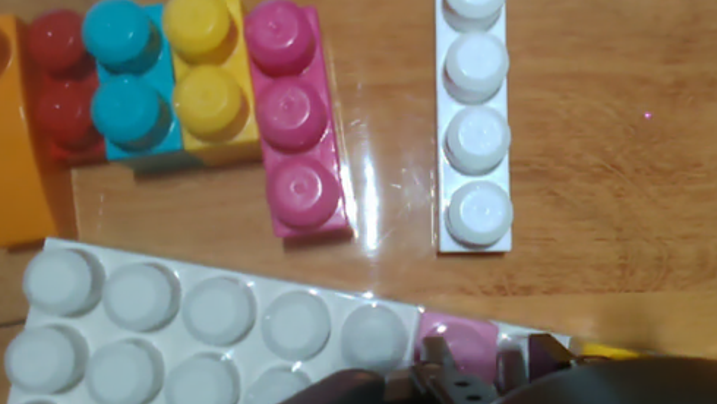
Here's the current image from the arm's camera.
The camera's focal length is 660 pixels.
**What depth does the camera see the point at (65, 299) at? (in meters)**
Roughly 0.262 meters.

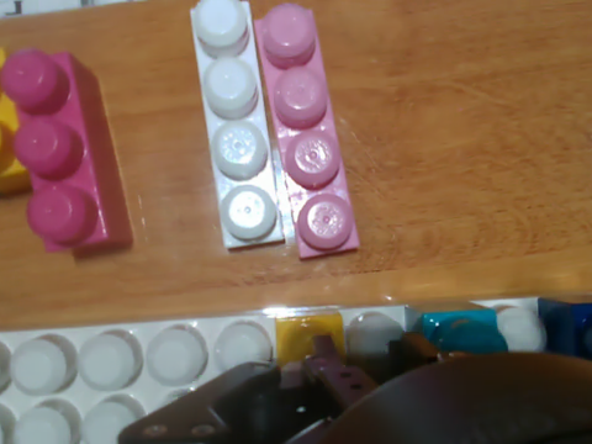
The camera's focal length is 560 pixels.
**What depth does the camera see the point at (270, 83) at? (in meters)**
Roughly 0.286 meters.

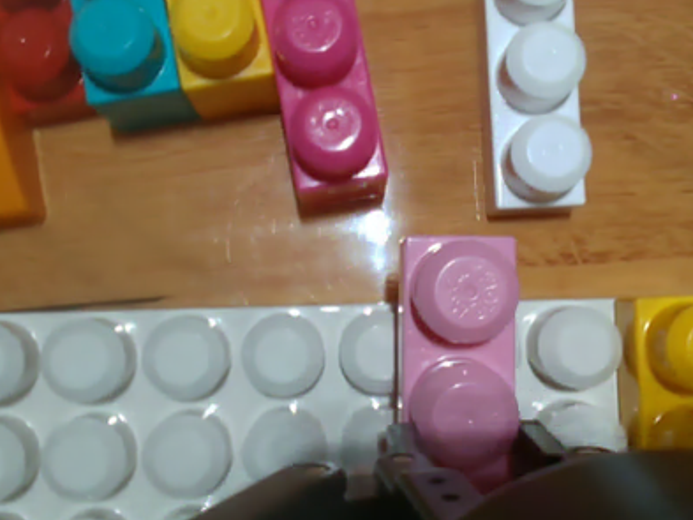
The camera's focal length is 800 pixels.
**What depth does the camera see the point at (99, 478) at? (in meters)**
Roughly 0.248 meters.

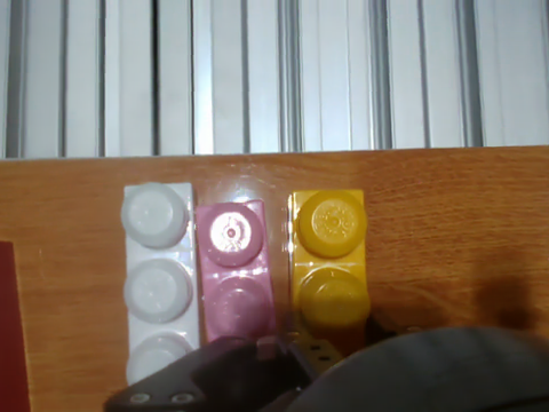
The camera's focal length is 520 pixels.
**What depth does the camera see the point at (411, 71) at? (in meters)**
Roughly 0.265 meters.

